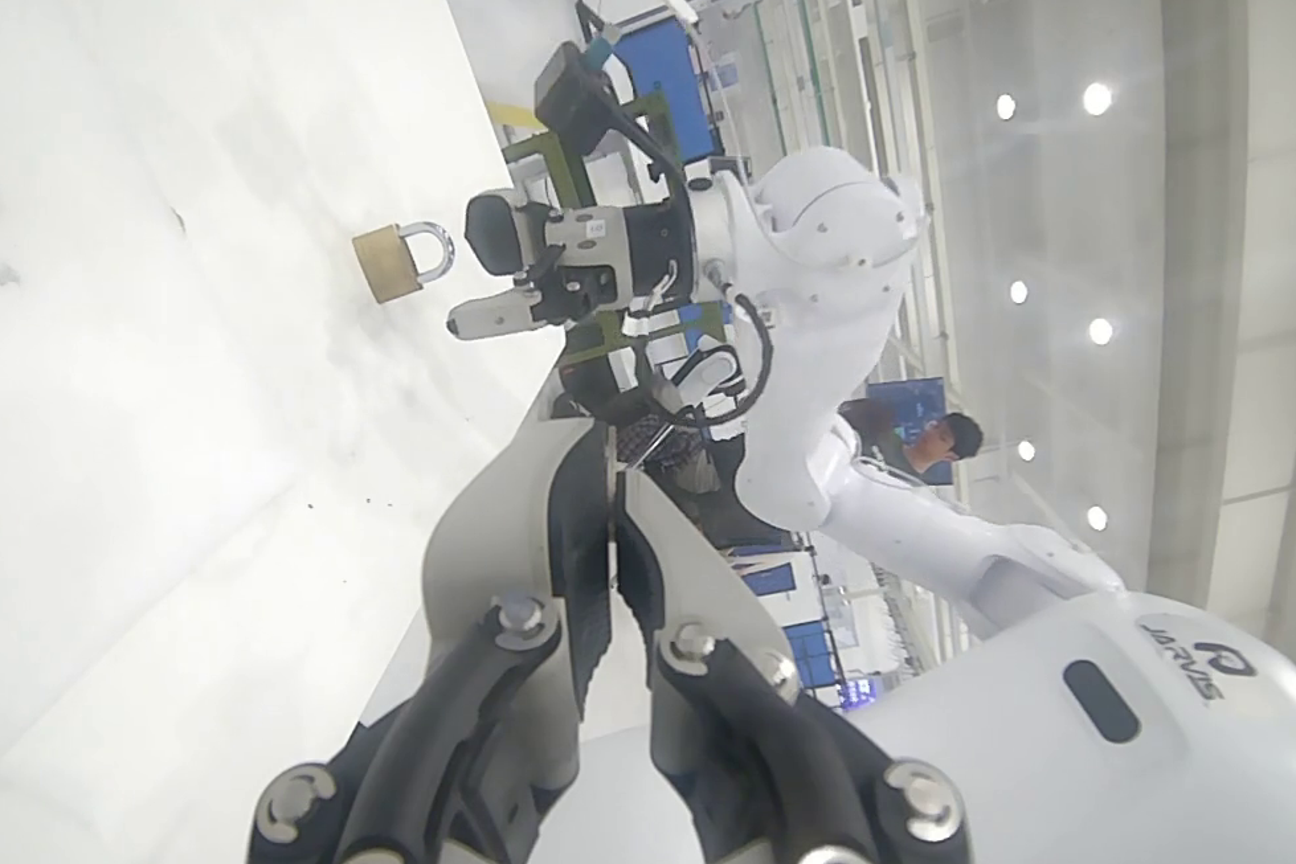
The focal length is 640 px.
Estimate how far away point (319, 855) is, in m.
0.068
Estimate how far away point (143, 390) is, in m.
0.241
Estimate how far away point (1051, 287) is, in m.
4.375
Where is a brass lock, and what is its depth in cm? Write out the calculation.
Location: (384, 252)
Edges: (396, 224), (418, 288)
Span in the image = sqrt((418 - 396)^2 + (288 - 224)^2) = 68 px
Real span ≈ 4.3 cm
Distance from the camera = focal length * real span / span in the image = 640 * 4.3 / 68 = 40.5 cm
